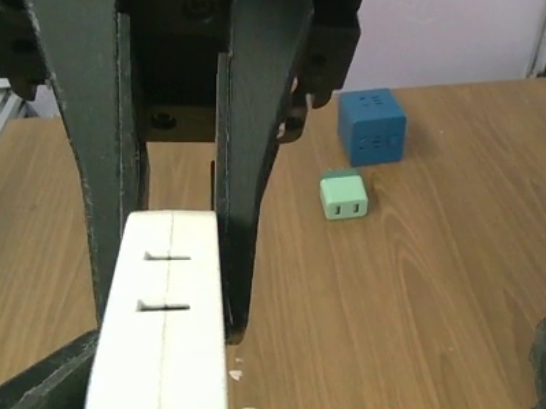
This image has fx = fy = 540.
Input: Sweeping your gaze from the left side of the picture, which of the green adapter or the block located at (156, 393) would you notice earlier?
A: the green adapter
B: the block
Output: B
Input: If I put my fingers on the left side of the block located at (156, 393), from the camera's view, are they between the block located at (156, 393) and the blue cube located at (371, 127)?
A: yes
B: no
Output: B
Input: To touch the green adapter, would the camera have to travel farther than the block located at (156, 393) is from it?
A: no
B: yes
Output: B
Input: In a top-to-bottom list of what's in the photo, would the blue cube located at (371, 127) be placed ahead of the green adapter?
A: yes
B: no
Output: A
